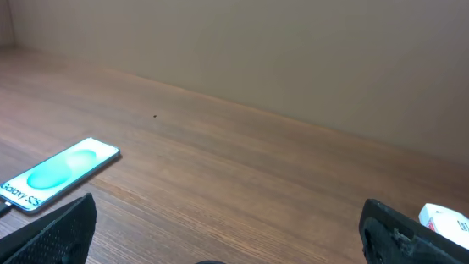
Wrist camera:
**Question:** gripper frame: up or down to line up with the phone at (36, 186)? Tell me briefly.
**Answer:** Shift down.

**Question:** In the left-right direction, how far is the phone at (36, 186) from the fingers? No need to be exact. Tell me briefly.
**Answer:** Approximately 24 cm to the left.

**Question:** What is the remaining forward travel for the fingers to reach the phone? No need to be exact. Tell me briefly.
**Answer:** 19 cm forward.

